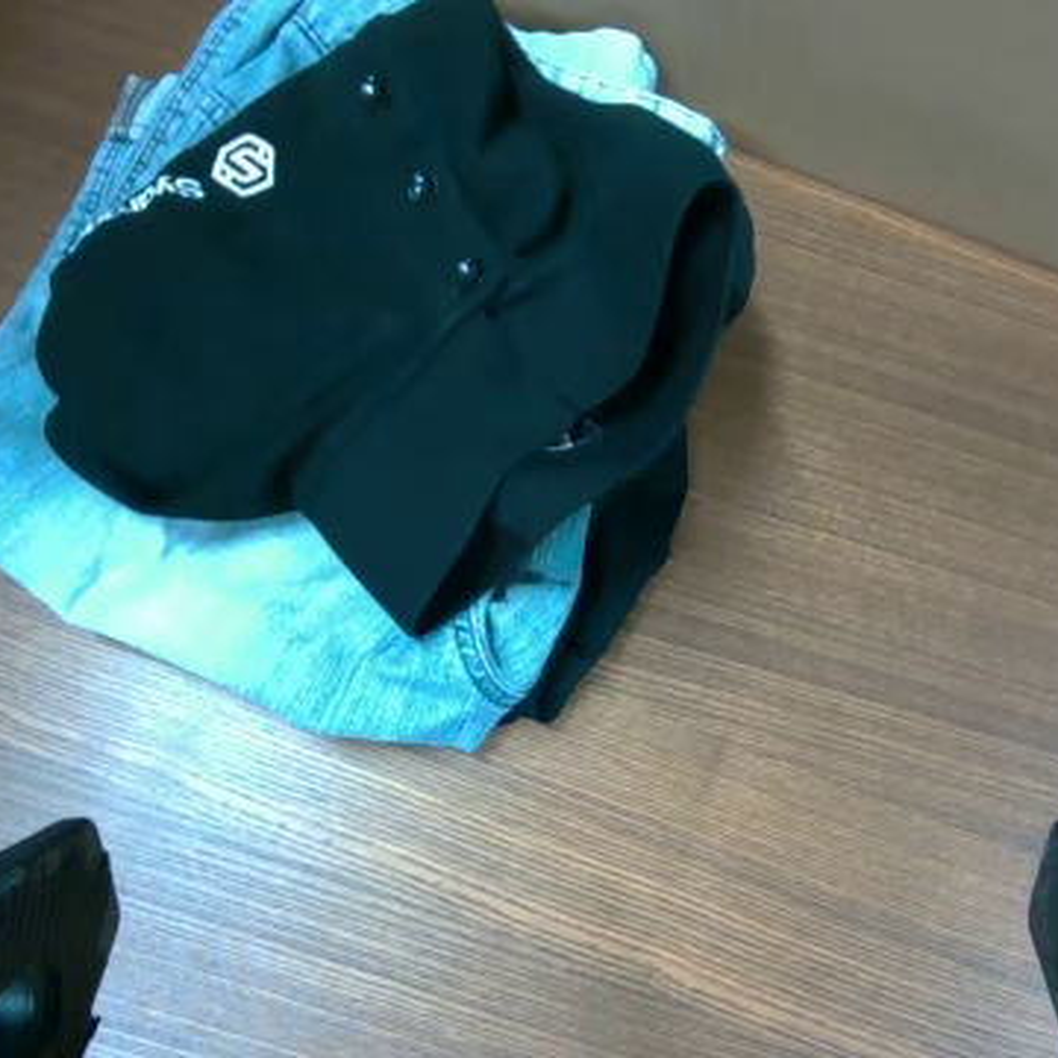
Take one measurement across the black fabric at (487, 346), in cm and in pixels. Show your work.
Actual size ≈ 21.1 cm
Edges: (167, 180), (679, 445)
Size in the image = √((679 − 167)² + (445 − 180)²) = 577 px
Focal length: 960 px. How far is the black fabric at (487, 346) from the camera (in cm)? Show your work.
Depth = focal length × actual size ÷ size in the image = 960 × 21.1 ÷ 577 = 35.1 cm
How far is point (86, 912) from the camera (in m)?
0.091
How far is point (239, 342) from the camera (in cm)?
33.7
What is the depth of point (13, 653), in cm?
37.9
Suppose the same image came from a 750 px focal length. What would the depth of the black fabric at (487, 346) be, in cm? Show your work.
Depth = focal length × actual size ÷ size in the image = 750 × 21.1 ÷ 577 = 27.4 cm
